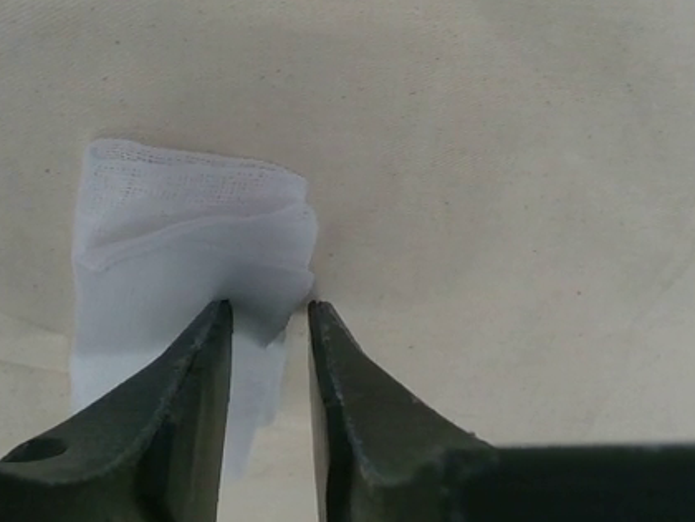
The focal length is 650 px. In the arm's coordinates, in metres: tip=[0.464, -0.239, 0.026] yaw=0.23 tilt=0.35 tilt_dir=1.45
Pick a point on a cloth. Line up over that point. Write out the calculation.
Cloth: pixel (181, 231)
Spot straight below the gripper: (271, 307)
Offset right in the image ≈ -0.019 m
Offset up in the image ≈ 0.022 m
Image right, in the arm's axes = (cos(yaw), sin(yaw)) = (cos(0.23), sin(0.23)) = (0.974, 0.228)
Image up, in the arm's axes = (-sin(yaw), cos(yaw)) = (-0.228, 0.974)
Move = offset right · image right + offset up · image up = -0.019 · (0.974, 0.228) + 0.022 · (-0.228, 0.974) = (-0.024, 0.017) m
Goal = tip + move = (0.464, -0.239) + (-0.024, 0.017) = (0.440, -0.222) m
Length of the move = √((-0.024)² + 0.017²) = 0.029 m
Already lined up (within 0.02 m)? 0.029 ≥ 0.02, so no
